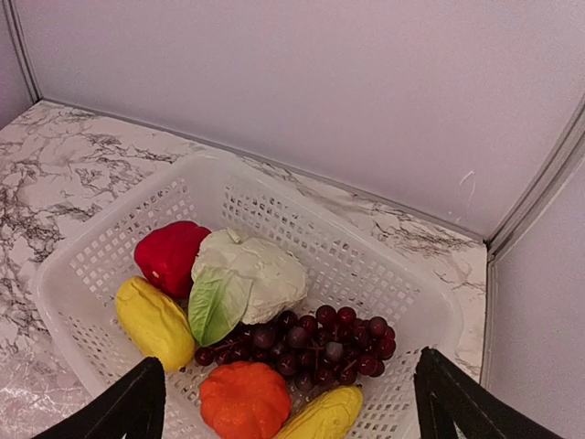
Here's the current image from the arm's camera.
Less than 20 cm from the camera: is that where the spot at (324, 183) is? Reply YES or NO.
NO
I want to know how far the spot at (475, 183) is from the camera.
Measured from the camera, the spot at (475, 183) is 41.3 cm away.
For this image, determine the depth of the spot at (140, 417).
Seen from the camera, the spot at (140, 417) lies at a depth of 7.5 cm.
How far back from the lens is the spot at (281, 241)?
The range from the camera to the spot at (281, 241) is 35.3 cm.
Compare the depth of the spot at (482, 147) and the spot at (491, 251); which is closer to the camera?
Of the spot at (491, 251) and the spot at (482, 147), the one nearer the lens is the spot at (482, 147).
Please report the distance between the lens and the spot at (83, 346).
Measured from the camera, the spot at (83, 346) is 21.6 cm away.
